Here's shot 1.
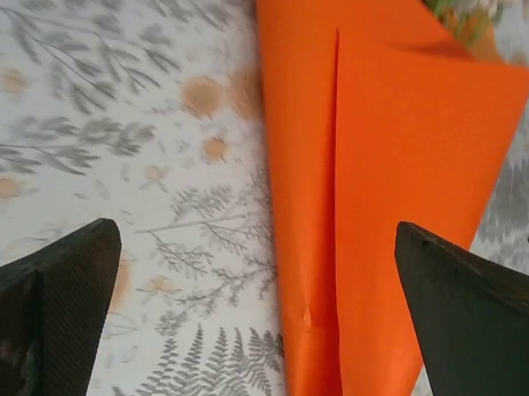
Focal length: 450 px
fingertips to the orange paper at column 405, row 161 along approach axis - 6.2 in
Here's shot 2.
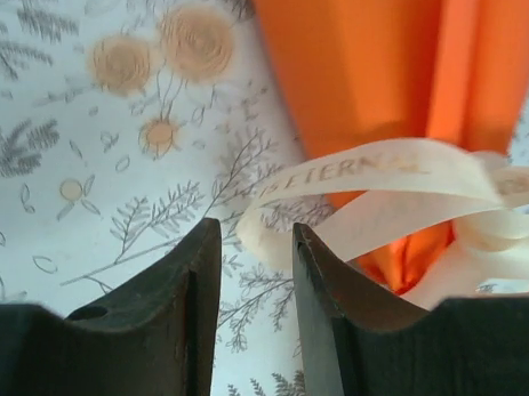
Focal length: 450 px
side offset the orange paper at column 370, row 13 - right: 1.9 in
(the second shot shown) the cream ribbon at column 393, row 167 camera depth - 7.0 in
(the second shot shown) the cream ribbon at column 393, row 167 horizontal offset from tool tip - right: 2.2 in
